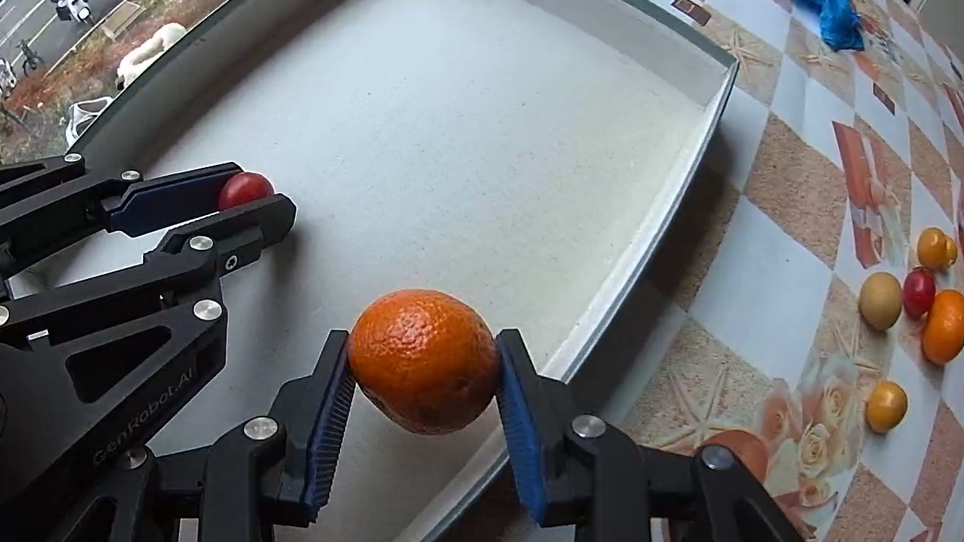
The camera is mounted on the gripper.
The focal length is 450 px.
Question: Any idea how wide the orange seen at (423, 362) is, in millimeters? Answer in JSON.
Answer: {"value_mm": 38}

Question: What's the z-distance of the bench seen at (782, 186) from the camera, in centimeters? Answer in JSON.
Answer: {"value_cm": 16}

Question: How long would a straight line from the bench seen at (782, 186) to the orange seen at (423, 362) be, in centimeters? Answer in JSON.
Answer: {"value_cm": 19}

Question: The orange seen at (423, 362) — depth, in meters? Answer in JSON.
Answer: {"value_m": 0.09}

